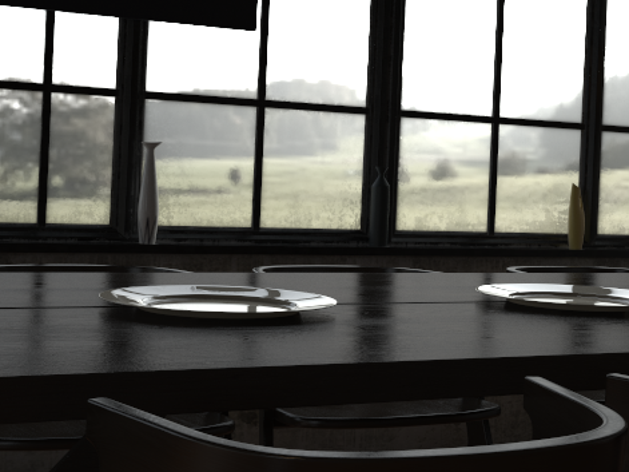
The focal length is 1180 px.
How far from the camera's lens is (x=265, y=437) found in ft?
11.8

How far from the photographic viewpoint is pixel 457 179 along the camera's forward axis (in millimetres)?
5454

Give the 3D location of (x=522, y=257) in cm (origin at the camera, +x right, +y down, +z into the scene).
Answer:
(98, 10, 551)

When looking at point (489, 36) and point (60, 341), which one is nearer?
point (60, 341)

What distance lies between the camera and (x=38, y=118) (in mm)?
4641

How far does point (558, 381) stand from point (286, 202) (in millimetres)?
3021

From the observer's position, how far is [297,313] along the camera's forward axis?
2.64 metres

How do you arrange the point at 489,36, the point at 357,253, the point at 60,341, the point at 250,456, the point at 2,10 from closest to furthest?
the point at 250,456
the point at 60,341
the point at 2,10
the point at 357,253
the point at 489,36

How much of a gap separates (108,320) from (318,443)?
9.34 ft

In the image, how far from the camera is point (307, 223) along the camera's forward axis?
515 centimetres

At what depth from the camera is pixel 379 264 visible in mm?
5198

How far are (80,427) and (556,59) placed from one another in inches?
129

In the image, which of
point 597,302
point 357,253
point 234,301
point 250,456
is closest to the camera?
point 250,456

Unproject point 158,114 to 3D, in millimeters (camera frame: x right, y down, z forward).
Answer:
(-635, -496, 4839)

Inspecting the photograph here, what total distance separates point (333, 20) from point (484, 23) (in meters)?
0.78

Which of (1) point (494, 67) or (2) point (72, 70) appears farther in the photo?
(1) point (494, 67)

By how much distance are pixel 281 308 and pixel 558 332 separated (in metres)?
0.63

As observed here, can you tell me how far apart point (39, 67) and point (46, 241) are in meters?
0.67

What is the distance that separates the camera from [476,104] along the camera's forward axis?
5470 millimetres

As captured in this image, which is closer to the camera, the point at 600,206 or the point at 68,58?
the point at 68,58

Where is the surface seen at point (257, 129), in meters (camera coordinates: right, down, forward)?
(-0.24, -0.45, 5.02)

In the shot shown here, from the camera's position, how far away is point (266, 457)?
54.9 inches

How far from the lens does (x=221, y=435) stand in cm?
333
